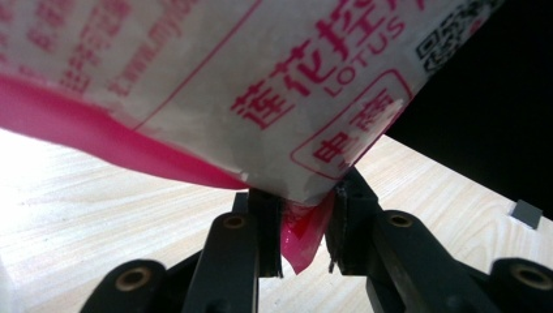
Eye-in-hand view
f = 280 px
The distance between the camera and point (x=24, y=262) comes out to 13.3 cm.
The image puts point (x=364, y=268) at a depth of 8.1 cm.
The distance between the camera and point (x=502, y=231) comes out to 23.9 cm.
Looking through the camera, point (x=317, y=292) is about 15.3 cm away.
The range from the camera to point (x=18, y=279) is 12.6 cm.
The camera sees point (x=67, y=260) at a depth of 13.8 cm.
Seen from the camera, point (x=300, y=290) lies at a depth of 15.2 cm.
From point (x=364, y=268) to point (x=502, y=231) it is 23.2 cm.
